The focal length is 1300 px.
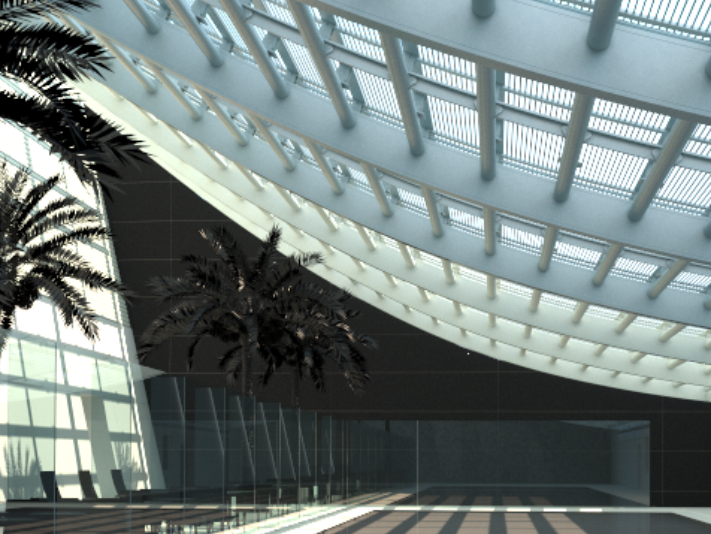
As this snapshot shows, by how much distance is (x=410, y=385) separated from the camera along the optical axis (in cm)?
4129

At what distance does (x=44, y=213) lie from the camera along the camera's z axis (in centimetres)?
2324

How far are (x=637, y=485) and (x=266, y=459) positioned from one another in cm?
1670

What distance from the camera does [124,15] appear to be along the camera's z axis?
17.6 metres

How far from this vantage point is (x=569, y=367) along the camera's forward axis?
4034 cm

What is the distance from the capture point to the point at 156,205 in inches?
1695

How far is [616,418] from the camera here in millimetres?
40448

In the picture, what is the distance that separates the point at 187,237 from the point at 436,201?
23.8 meters

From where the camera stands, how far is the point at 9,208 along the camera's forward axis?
23.1 meters

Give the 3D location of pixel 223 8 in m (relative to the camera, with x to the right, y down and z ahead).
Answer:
(-1.37, -2.65, 14.01)

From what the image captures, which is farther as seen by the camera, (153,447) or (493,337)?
(493,337)

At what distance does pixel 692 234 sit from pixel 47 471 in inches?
330

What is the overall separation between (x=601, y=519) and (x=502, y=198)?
17.5m

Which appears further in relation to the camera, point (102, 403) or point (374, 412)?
point (374, 412)

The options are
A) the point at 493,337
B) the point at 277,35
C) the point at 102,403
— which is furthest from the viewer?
the point at 493,337

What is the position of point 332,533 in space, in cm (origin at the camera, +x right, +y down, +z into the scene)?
(-47, 533, 2573)

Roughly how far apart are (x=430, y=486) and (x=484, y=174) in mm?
24296

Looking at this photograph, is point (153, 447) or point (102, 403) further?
point (153, 447)

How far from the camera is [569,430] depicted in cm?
3928

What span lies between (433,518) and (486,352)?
30.0ft

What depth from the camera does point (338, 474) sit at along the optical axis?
124ft

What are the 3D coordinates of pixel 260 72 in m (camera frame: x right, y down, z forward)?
(-1.22, -2.47, 17.28)

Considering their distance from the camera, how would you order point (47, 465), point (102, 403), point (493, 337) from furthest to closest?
point (493, 337)
point (102, 403)
point (47, 465)
